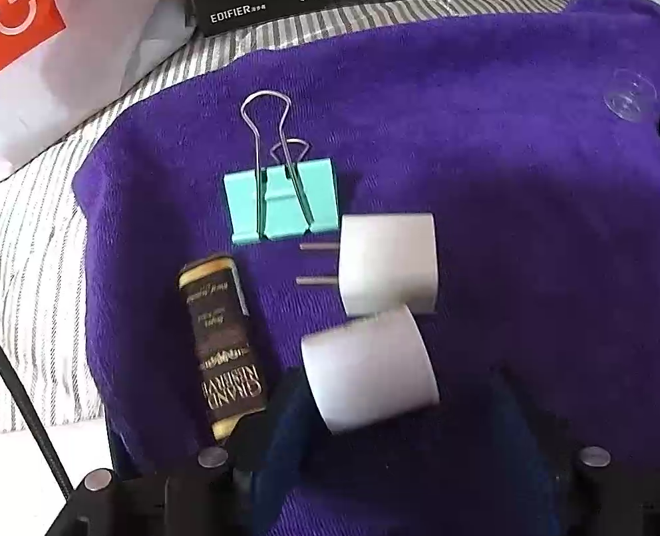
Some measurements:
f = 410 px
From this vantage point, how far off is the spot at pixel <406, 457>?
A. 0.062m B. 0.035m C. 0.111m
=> C
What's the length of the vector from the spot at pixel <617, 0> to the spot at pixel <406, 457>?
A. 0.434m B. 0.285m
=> B
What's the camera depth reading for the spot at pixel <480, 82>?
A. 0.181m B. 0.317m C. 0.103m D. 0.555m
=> A
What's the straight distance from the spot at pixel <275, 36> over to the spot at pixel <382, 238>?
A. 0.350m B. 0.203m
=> B
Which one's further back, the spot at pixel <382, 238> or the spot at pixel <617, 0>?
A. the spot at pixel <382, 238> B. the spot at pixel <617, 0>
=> B
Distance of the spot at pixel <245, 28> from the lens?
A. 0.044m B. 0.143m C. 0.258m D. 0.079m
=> C
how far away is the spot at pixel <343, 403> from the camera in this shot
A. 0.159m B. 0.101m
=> B
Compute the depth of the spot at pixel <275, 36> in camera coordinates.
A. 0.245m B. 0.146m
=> A
